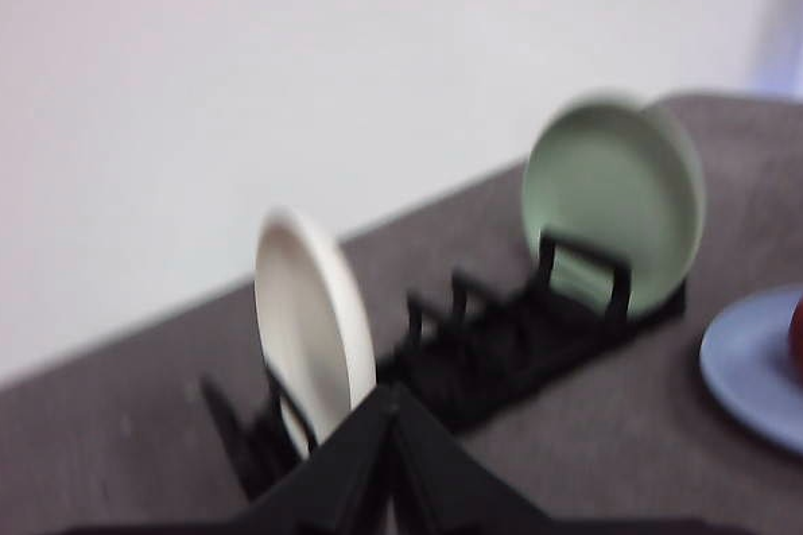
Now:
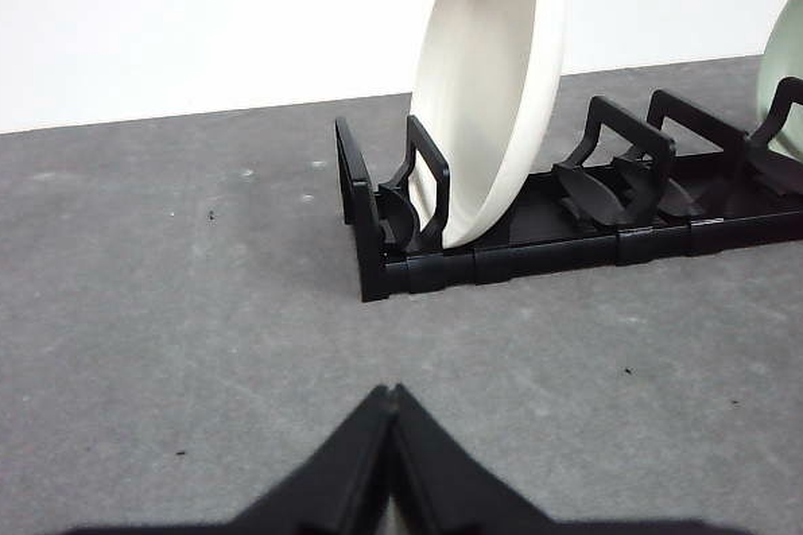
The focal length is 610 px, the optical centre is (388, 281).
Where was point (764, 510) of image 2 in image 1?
out of view
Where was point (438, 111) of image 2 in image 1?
[286, 340]
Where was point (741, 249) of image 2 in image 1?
[553, 387]
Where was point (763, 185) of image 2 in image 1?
[555, 315]
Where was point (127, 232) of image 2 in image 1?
out of view
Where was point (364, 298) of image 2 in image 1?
out of view
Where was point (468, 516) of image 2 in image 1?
on the gripper
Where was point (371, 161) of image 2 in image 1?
[239, 374]
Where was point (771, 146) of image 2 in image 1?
[552, 277]
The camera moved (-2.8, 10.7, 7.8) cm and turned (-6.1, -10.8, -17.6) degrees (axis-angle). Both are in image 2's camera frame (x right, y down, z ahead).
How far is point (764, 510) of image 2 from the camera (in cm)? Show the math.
Same point in image 1: out of view, so can't triangulate
Depth by eye ≈ 23.9 cm
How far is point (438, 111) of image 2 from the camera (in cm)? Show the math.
Same point in image 1: (286, 340)
Lens distortion: small
Corrected for the turn = (286, 340) rotated by (6.1, 10.8, 17.6) degrees = (397, 260)
Disparity in y = 260 - 111 = 149 px
Pixels from centre = 260 - 281 = -21 px
Depth = (focal length × move down - pixels from centre × move ahead) / disparity = (610 × 10.7 - (-21) × 7.8) / 149 = (6527 - (-163.8)) / 149 = 6690.8 / 149 = 44.9 cm
